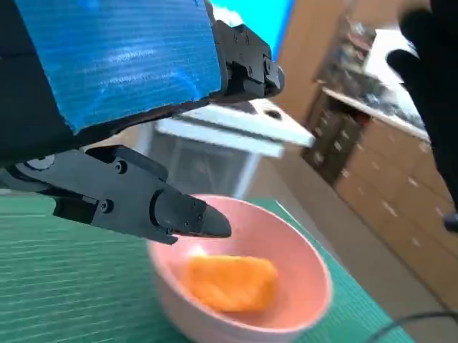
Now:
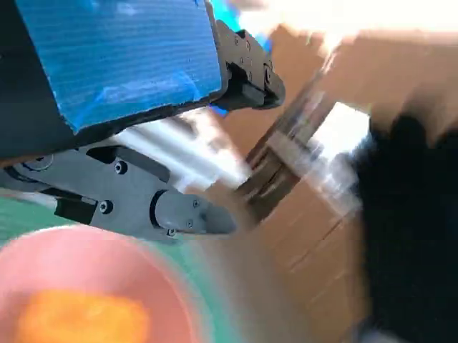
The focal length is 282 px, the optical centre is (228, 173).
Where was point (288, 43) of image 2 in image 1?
out of view
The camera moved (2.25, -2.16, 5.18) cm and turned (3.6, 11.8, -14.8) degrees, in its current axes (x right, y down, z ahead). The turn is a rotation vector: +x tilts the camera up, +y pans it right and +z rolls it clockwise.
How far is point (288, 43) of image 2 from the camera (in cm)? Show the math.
Match in image 1: out of view, so can't triangulate
Depth ≈ 290.6 cm
